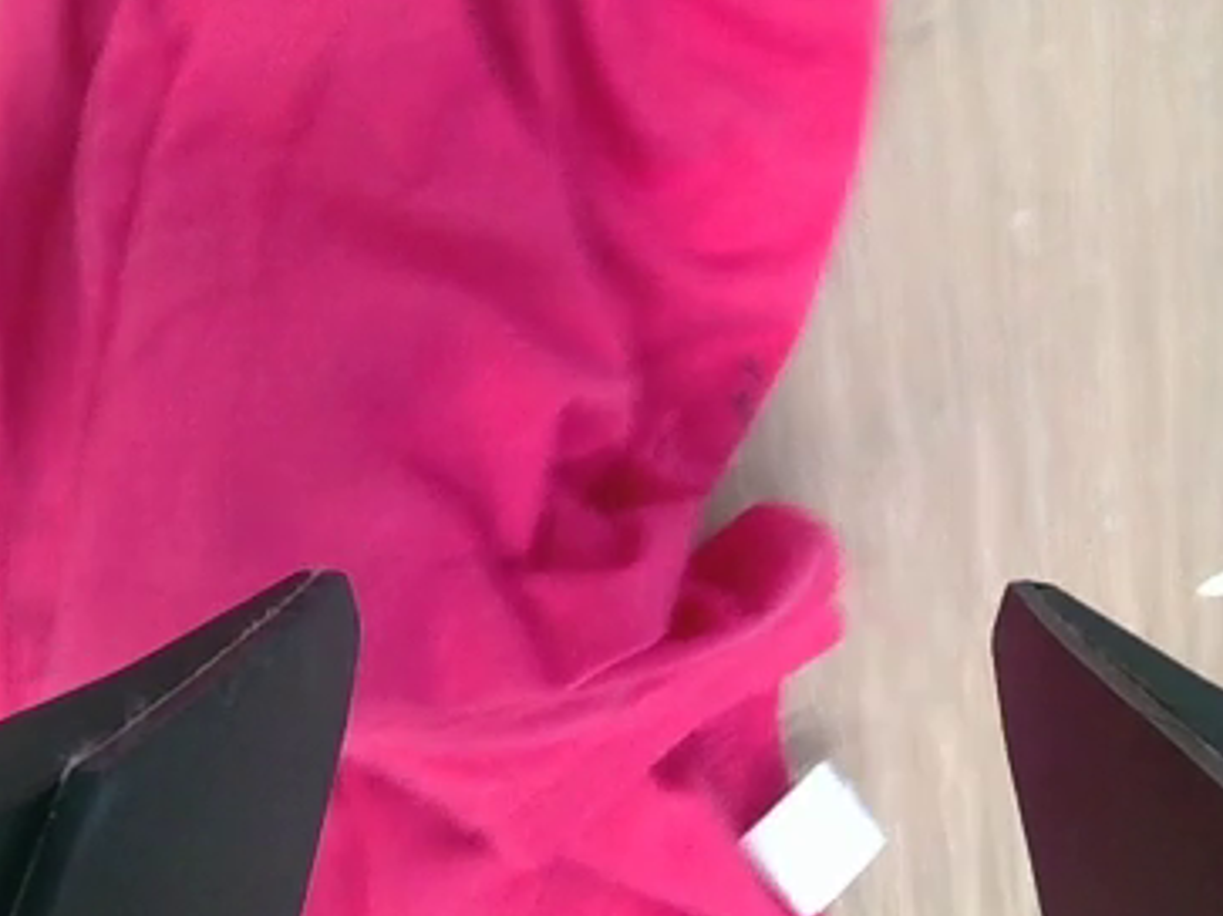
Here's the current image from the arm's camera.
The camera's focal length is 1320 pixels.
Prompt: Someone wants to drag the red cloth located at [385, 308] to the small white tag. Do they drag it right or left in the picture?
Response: right

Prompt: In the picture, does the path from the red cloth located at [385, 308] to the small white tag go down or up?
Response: down

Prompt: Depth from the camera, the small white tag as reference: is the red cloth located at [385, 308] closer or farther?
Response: closer

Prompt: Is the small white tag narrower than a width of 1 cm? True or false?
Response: false

